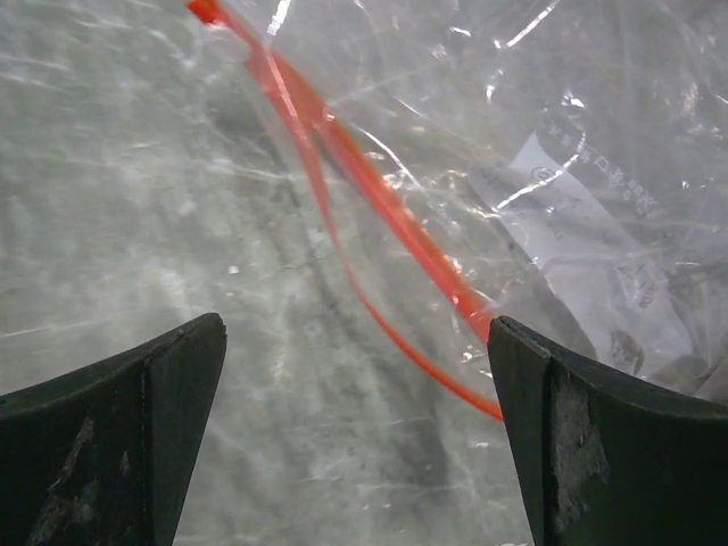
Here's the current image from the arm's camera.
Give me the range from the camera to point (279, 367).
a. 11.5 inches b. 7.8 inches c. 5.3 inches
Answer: b. 7.8 inches
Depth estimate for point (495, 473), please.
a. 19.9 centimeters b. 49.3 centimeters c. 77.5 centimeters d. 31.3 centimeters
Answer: a. 19.9 centimeters
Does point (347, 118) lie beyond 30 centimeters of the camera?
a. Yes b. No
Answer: b. No
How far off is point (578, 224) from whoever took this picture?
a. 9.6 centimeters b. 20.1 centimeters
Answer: b. 20.1 centimeters
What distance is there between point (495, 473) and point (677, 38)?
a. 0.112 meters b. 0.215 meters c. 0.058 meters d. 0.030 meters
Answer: b. 0.215 meters
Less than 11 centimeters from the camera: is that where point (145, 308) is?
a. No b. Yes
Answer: a. No
